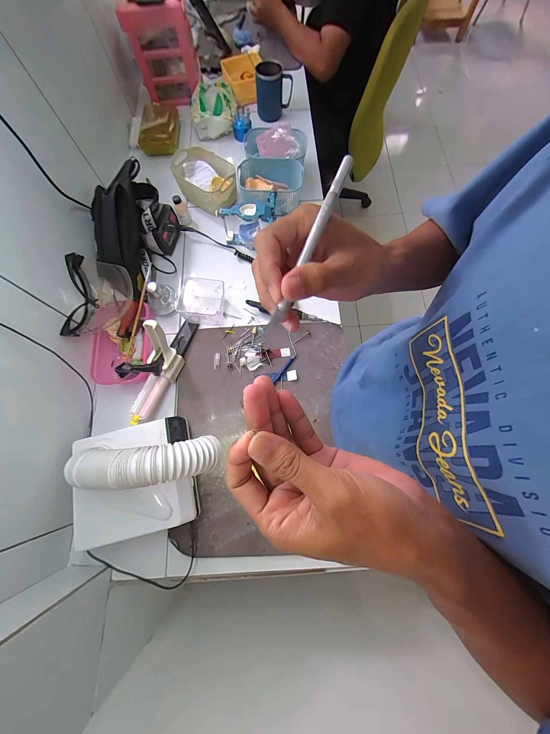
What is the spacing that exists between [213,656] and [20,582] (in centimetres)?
40.3

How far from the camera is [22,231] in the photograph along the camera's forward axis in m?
0.448

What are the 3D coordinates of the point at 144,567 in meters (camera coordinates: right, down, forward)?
(-0.248, 0.380, 0.488)

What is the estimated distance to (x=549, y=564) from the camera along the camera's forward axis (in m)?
0.152

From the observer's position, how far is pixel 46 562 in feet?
1.593

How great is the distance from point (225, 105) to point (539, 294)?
1060mm

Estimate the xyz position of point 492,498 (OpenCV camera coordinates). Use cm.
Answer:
(15.0, 9.1, 17.7)

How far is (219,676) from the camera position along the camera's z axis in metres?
0.495

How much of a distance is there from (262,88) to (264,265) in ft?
3.133

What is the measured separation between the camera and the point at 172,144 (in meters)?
0.794

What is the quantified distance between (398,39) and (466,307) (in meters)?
1.285

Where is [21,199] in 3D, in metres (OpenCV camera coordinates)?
(-0.437, -0.288, 0.443)

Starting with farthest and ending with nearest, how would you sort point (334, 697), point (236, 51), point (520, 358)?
point (236, 51), point (334, 697), point (520, 358)

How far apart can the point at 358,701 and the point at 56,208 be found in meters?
1.075

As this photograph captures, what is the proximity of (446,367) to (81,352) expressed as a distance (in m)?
0.632

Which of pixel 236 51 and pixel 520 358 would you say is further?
pixel 236 51

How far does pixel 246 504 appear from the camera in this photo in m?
0.161

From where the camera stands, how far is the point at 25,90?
21.96 inches

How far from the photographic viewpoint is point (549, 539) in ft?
0.486

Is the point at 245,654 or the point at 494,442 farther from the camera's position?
the point at 245,654

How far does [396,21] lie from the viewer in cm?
83.2

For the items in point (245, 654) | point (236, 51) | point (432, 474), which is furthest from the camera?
point (236, 51)
